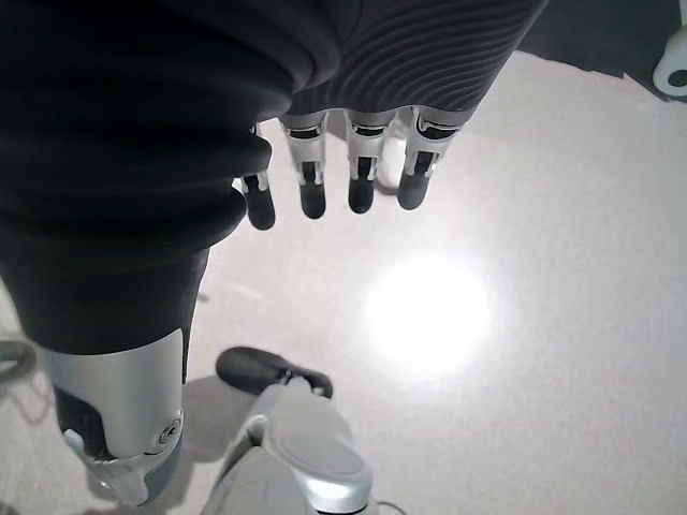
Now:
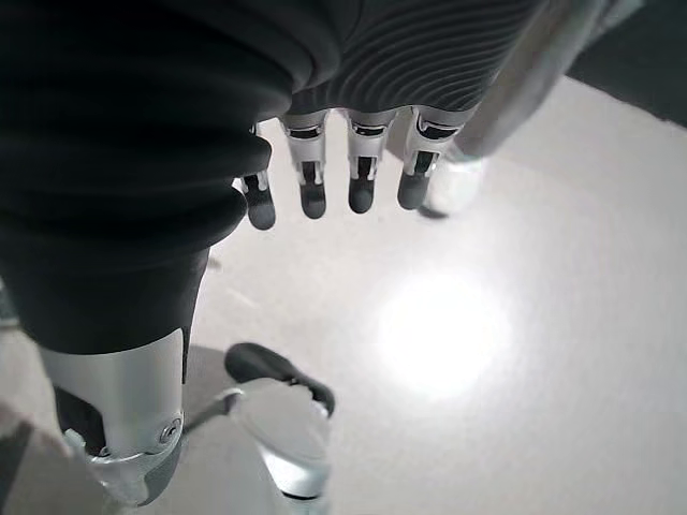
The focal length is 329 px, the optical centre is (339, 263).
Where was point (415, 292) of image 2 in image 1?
[389, 266]
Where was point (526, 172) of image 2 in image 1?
[469, 135]
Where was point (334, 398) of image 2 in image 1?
[331, 383]
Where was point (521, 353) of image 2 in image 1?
[497, 304]
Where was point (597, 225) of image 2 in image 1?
[542, 173]
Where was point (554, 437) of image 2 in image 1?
[543, 375]
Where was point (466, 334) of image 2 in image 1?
[443, 296]
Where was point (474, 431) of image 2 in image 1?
[469, 386]
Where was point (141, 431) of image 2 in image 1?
on the gripper
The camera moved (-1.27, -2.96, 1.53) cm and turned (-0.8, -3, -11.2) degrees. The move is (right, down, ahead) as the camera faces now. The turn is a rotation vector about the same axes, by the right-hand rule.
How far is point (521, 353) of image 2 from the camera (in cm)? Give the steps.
In image 1: (497, 304)
Lens distortion: small
Without the rotation = (497, 304) rotated by (0.8, 3, 11.2) degrees = (507, 333)
Parallax in y = 333 - 353 = -20 px
Pixels from centre = 333 - 263 = 70 px
Depth = (focal length * move down - pixels from centre * move ahead) / parallax = (329 * (-2.96) - 70 * 1.53) / (-20) = (-973.84 - 107.1) / (-20) = -1080.94 / (-20) = 54.0 cm
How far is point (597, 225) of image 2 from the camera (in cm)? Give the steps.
In image 1: (542, 173)
Lens distortion: small
Without the rotation = (542, 173) rotated by (0.8, 3, 11.2) degrees = (582, 209)
Parallax in y = 209 - 225 = -16 px
Pixels from centre = 209 - 263 = -54 px
Depth = (focal length * move down - pixels from centre * move ahead) / parallax = (329 * (-2.96) - (-54) * 1.53) / (-16) = (-973.84 - (-82.62)) / (-16) = -891.22 / (-16) = 55.7 cm
